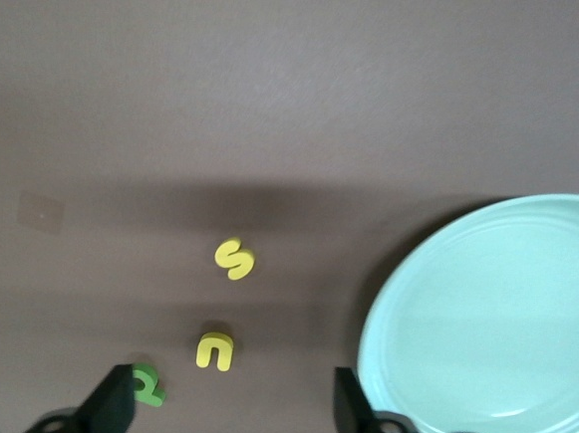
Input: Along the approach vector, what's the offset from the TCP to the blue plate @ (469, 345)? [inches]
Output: 3.3
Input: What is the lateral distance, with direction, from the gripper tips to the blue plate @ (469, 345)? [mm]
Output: right by 147
